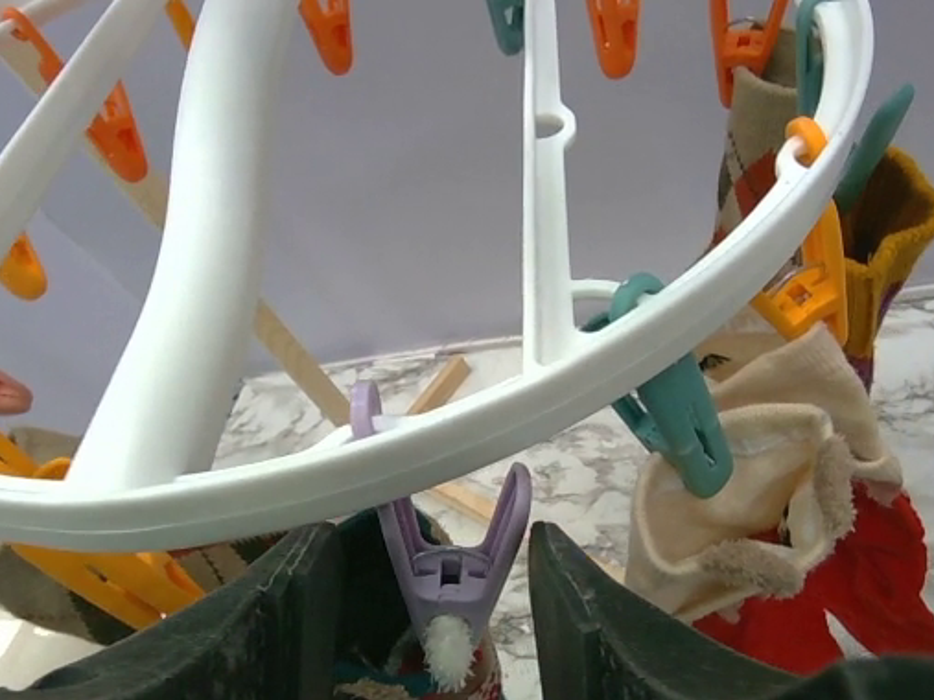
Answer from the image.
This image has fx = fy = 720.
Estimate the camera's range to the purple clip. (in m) About 0.147 m.
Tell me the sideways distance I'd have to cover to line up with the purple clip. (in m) Right: 0.006 m.
